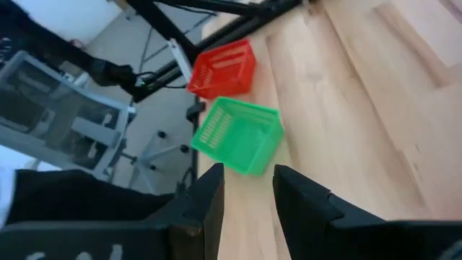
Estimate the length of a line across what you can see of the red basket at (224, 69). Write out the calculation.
Actual size ≈ 15.6 cm
Edge pixels: (192, 76), (255, 64)
Size in the image = √((255 - 192)² + (76 - 64)²) = 64 px
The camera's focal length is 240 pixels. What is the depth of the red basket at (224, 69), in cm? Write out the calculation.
Depth = focal length · actual size / size in the image = 240 · 15.6 / 64 = 58.5 cm
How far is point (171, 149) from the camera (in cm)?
182.1
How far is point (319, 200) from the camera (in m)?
0.07
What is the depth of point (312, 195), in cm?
7.3
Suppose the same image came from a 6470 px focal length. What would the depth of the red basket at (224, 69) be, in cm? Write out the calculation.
Depth = focal length · actual size / size in the image = 6470 · 15.6 / 64 = 1577.1 cm
